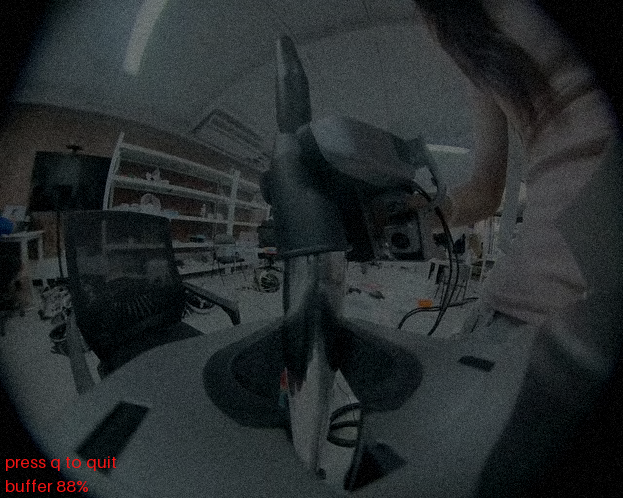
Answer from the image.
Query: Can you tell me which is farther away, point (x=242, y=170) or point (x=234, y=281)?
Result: point (x=242, y=170)
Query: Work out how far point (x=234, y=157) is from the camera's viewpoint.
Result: 3.04 m
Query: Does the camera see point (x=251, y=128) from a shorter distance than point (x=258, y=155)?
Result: yes
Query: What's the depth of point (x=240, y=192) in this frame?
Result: 3.47 m
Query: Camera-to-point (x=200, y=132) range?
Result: 2.00 m
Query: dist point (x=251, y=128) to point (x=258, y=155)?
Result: 0.75 m
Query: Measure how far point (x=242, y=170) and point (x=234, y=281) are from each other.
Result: 2.82 m
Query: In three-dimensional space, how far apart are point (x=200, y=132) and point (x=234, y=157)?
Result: 1.07 m
